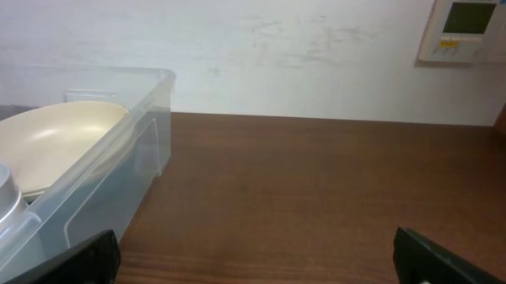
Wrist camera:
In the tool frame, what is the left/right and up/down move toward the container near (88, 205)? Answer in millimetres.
left 131 millimetres and down 64 millimetres
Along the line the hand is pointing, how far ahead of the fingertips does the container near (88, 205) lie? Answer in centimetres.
about 10.6 centimetres
